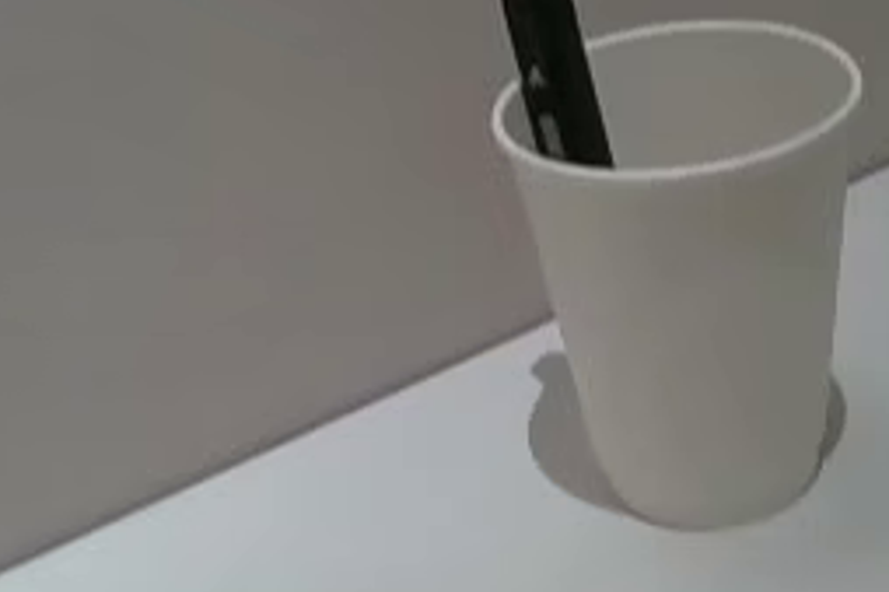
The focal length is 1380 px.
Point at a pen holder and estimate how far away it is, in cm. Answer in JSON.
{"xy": [691, 260], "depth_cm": 31.2}
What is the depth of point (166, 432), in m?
0.409
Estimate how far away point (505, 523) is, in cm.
38.9
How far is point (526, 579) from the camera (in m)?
0.369
